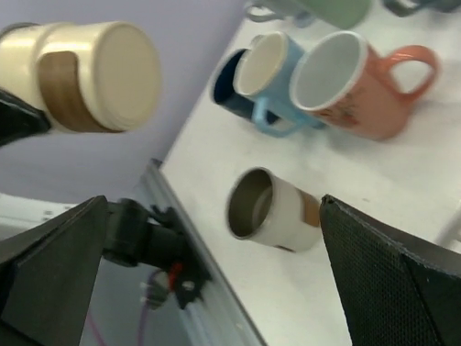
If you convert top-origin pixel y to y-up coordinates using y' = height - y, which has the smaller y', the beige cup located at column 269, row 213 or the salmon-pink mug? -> the beige cup
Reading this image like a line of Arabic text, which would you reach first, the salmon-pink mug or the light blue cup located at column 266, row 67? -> the salmon-pink mug
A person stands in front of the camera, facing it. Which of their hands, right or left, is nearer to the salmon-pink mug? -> left
